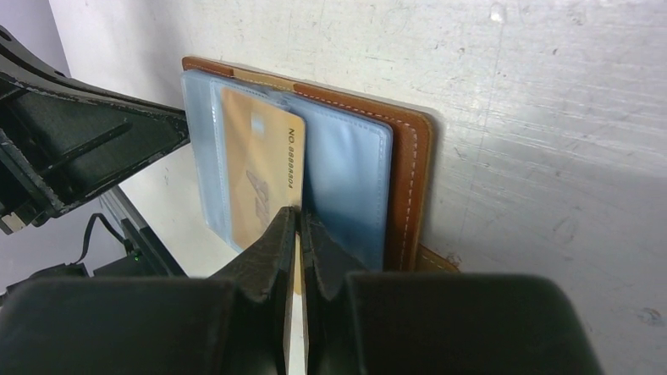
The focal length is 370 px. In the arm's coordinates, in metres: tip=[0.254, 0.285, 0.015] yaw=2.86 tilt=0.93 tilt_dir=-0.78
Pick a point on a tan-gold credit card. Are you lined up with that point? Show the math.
Tan-gold credit card: pixel (264, 131)
Going straight down, the gripper lands at: (316, 207)
Offset right in the picture ~ -0.023 m
Offset up in the picture ~ 0.030 m
Picture right, in the arm's axes = (cos(yaw), sin(yaw)) = (cos(2.86), sin(2.86)) = (-0.961, 0.278)
Picture up, in the arm's axes = (-sin(yaw), cos(yaw)) = (-0.278, -0.961)
Move = offset right * picture right + offset up * picture up = -0.023 * (-0.961, 0.278) + 0.030 * (-0.278, -0.961) = (0.014, -0.035) m
Target = tip + move = (0.254, 0.285) + (0.014, -0.035) = (0.268, 0.250) m
Distance to move = sqrt(0.014**2 + (-0.035)**2) = 0.038 m
Lined up (within 0.02 m)? 0.038 >= 0.02, so no
